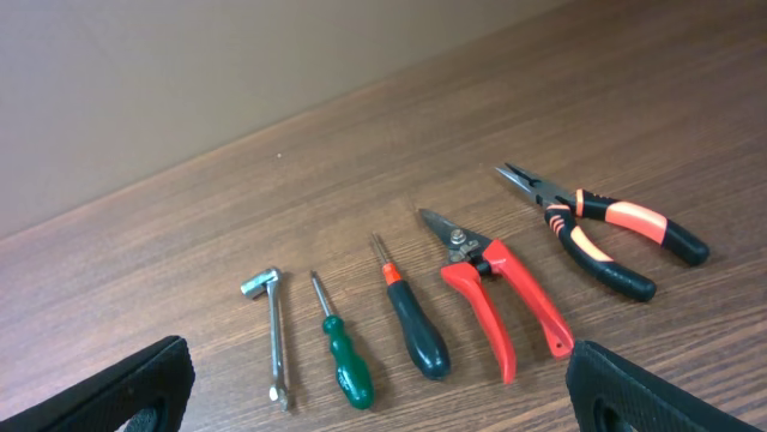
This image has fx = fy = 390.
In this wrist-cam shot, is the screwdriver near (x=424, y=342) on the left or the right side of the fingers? right
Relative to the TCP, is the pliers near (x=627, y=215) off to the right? yes
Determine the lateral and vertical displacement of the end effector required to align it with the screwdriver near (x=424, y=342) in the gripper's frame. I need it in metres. right 0.027 metres, down 0.101 metres
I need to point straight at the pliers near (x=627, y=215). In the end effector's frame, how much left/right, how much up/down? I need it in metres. right 0.170 metres, down 0.040 metres
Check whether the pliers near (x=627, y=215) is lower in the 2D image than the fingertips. no
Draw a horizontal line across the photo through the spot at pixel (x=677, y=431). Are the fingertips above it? yes
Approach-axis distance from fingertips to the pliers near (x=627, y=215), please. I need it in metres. 0.172 metres
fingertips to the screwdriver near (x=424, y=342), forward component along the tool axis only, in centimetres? 11.5 centimetres
